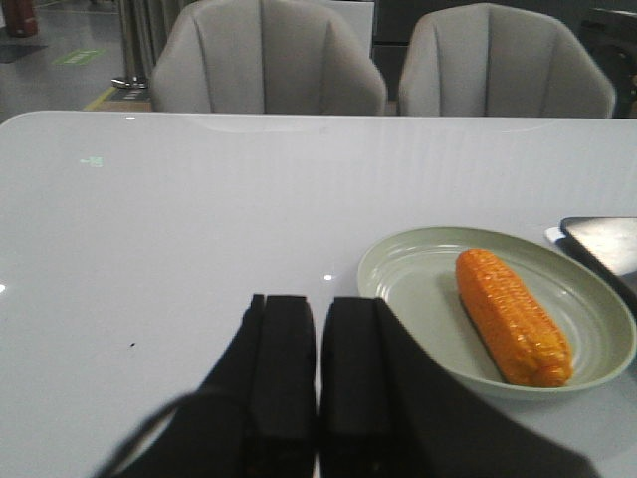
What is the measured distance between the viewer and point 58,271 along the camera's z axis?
0.424 m

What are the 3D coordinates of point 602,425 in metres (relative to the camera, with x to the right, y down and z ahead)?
(0.175, 0.129, 0.303)

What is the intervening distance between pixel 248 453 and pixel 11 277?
1.384 feet

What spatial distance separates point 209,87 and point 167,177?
0.509 m

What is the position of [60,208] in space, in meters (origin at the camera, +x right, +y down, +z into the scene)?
(-0.276, -0.009, 0.525)

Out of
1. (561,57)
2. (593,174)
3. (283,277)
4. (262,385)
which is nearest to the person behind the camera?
(262,385)

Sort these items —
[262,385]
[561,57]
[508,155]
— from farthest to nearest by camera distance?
1. [561,57]
2. [508,155]
3. [262,385]

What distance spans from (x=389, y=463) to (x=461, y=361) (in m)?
0.277

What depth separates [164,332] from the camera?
1.186ft

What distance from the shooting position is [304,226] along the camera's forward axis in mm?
509

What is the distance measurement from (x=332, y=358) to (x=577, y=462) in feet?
0.138

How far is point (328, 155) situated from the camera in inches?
27.38

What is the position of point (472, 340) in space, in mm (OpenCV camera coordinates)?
(110, 88, 352)

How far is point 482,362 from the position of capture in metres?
0.333

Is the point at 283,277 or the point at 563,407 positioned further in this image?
the point at 283,277

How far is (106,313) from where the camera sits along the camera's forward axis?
37.8cm

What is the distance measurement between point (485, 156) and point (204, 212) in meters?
0.418

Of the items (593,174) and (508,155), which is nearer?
(593,174)

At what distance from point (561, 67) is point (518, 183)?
0.637 meters

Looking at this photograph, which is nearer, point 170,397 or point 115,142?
point 170,397

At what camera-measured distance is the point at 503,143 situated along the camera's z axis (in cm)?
76.9

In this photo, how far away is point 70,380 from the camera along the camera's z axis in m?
0.318

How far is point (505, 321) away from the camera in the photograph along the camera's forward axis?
1.047ft
